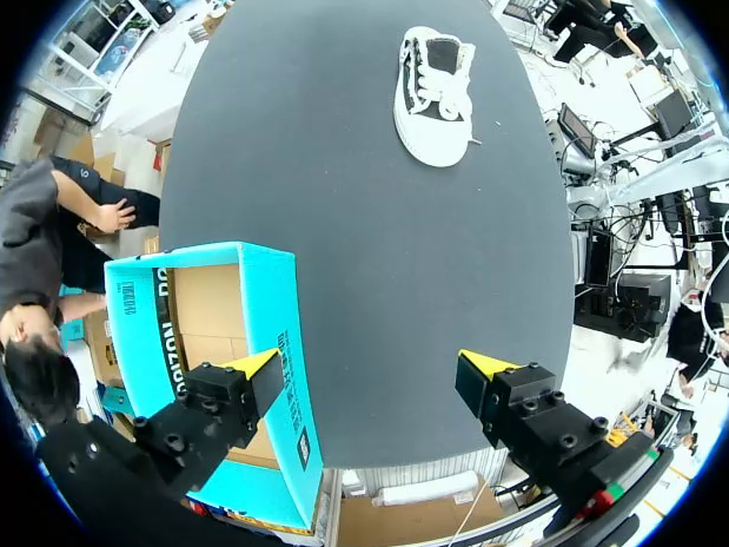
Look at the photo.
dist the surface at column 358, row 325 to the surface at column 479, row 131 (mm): 342
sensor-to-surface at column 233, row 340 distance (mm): 316
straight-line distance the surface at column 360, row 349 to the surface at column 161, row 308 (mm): 295
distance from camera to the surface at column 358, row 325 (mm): 323
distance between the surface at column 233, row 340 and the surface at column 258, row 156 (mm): 270
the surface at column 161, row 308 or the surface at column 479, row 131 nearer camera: surface at column 161, row 308
